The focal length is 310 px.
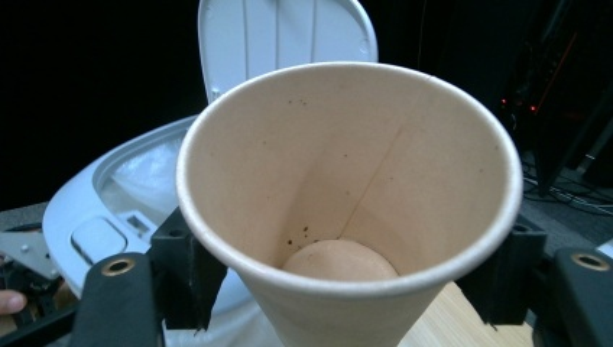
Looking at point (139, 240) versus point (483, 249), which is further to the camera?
point (139, 240)

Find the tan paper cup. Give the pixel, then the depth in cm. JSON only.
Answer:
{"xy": [347, 195], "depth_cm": 14.2}

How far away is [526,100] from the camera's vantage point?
1.711 m

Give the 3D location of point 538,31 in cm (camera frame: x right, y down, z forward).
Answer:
(119.2, -73.2, 158.8)

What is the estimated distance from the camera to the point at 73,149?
43.96 inches

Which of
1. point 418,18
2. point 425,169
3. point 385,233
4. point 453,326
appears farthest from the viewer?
point 418,18

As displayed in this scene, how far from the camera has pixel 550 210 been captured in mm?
1489

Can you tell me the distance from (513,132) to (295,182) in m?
1.989

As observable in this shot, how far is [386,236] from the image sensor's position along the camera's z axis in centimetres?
14.0

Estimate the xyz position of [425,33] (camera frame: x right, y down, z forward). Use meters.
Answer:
(0.517, -0.601, 1.335)

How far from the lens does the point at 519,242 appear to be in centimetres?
6.8

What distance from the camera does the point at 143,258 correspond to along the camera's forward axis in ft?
0.219

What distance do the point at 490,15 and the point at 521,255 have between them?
1468 mm

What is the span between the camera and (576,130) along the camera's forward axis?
126.2 centimetres

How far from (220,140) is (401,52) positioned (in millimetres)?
1473

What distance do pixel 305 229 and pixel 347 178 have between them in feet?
0.122

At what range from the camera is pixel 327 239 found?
0.534 ft

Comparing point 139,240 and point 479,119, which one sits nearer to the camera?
point 479,119
